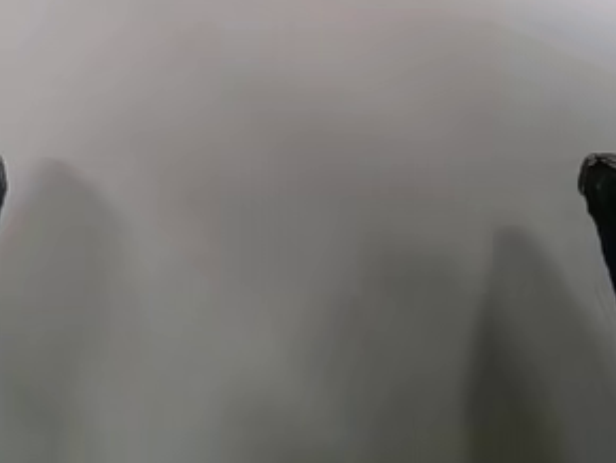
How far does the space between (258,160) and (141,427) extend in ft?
0.138

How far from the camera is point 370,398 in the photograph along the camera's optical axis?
104 millimetres

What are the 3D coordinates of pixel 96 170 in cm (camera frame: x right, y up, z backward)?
(-3.0, 0.9, -11.7)

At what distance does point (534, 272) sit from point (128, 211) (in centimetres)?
5.4

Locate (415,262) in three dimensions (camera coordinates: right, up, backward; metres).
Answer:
(0.014, -0.004, -0.115)

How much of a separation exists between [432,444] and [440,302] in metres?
0.019

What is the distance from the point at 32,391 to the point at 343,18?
0.264ft

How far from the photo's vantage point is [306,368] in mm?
105

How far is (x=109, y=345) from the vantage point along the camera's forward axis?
0.336 feet

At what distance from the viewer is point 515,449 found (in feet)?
0.336

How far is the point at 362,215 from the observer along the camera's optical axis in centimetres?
11.8

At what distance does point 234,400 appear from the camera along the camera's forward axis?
0.102 meters

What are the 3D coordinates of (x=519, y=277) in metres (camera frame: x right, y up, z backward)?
(0.027, -0.006, -0.115)

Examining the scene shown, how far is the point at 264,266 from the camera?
11.2cm

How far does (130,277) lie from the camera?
10.8 centimetres

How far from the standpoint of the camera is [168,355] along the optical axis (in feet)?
0.339

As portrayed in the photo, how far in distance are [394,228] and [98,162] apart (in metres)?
0.042
